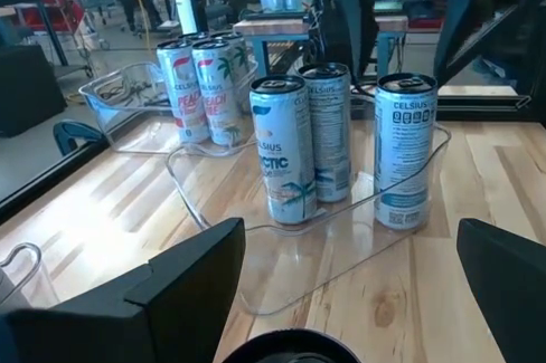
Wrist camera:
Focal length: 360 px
(1) How far must I translate sideways so my jaws align with the soda cans at (299,147)?
Solution: Left 1.4 inches
(2) how far is the soda cans at (299,147) in front of gripper along the direction its pointing
Solution: 10.2 inches
